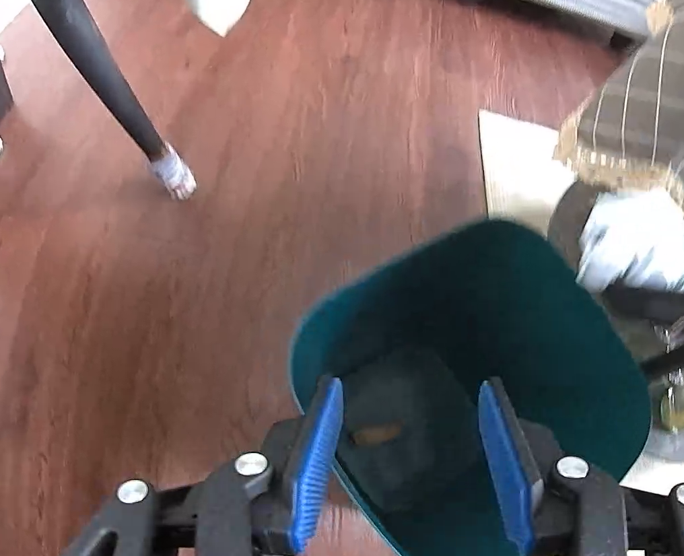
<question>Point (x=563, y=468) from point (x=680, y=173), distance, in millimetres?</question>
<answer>About 247 millimetres, straight-line.</answer>
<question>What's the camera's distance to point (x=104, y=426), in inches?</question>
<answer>18.0 inches.</answer>
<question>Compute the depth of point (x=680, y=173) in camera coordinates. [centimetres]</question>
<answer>Depth: 20.0 centimetres.</answer>
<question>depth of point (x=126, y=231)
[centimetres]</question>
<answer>Depth: 57.3 centimetres.</answer>
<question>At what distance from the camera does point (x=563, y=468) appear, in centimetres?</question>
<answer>Point (x=563, y=468) sits about 6.9 centimetres away.</answer>
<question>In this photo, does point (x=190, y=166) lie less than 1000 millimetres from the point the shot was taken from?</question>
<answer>Yes</answer>
